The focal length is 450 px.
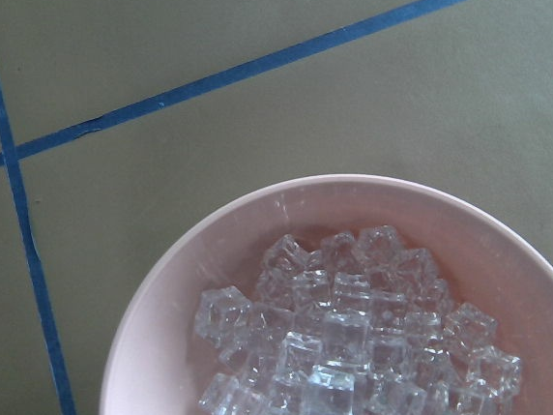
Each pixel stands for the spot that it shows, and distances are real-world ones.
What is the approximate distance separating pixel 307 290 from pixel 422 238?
0.064 metres

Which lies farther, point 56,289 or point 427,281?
point 56,289

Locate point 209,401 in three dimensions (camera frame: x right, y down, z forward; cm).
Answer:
(-3.6, 10.4, 24.1)

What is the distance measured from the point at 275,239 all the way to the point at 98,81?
174 mm

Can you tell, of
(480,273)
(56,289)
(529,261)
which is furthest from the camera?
(56,289)

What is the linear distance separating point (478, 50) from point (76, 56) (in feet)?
0.874

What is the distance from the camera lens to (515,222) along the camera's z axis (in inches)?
10.48

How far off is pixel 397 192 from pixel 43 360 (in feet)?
0.847

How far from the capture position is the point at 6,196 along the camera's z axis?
30.9cm

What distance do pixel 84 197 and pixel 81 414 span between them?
142mm

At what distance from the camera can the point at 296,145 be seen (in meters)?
0.286

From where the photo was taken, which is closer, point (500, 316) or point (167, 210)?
point (500, 316)

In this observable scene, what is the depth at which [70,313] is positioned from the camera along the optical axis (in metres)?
0.297

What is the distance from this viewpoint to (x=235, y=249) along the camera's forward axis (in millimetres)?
224

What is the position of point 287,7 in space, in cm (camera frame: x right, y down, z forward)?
(0.7, -13.2, 29.3)

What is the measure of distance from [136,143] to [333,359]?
0.612 ft

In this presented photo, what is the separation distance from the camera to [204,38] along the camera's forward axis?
0.299 metres

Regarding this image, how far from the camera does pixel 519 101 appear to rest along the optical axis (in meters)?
0.271

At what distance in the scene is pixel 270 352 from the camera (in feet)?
0.768

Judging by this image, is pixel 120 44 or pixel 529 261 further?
pixel 120 44

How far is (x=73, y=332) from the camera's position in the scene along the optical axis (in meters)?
0.296

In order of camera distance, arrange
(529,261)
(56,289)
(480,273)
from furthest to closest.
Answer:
(56,289)
(480,273)
(529,261)

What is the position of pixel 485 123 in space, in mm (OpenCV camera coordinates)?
(128, -51, 272)
